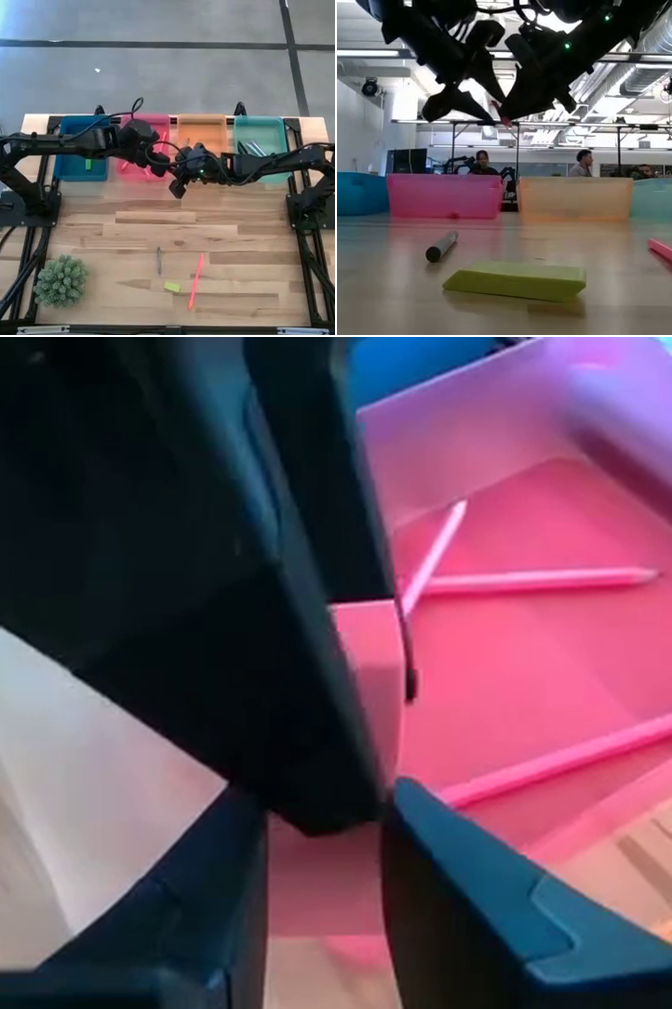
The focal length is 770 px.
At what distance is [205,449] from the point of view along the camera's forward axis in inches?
2.48

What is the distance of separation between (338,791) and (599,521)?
321mm

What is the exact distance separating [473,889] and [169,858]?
0.03m

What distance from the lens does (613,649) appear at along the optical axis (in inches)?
13.14

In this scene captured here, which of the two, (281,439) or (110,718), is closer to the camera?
(281,439)

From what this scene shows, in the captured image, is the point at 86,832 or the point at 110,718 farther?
the point at 110,718

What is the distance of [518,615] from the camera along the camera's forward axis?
1.130ft

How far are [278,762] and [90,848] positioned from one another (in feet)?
0.70

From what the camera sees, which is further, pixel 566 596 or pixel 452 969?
pixel 566 596

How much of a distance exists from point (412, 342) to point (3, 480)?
340 mm

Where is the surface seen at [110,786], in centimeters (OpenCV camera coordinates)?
(-8.8, 4.4, 29.2)

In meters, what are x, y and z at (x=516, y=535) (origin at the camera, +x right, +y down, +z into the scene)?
(0.083, -0.064, 0.370)

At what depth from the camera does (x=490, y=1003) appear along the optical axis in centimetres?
6.5

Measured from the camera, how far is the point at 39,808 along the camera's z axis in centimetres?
28.5

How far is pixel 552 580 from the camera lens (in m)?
0.35

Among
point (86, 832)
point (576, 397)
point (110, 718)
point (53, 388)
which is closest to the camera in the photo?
point (53, 388)

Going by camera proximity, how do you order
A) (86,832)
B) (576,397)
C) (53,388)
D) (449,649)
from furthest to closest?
(576,397) > (449,649) > (86,832) > (53,388)

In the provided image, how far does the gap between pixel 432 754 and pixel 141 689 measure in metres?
0.23

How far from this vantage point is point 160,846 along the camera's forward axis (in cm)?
27.8

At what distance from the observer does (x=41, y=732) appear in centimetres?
30.6

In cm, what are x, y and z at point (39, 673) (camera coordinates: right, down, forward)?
(-13.0, 0.0, 32.4)

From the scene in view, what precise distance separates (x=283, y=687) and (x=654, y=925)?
0.23 meters

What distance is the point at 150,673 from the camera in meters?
0.08
